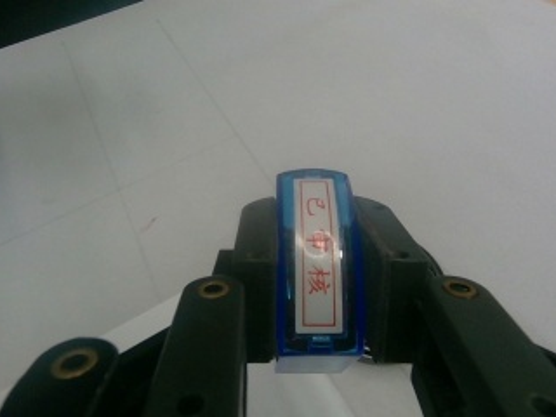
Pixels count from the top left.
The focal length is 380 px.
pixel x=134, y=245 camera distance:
235 mm
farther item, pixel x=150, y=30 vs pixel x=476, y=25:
pixel x=150, y=30
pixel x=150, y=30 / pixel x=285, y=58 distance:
150 mm
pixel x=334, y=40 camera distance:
329 mm
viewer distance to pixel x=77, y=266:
231 mm
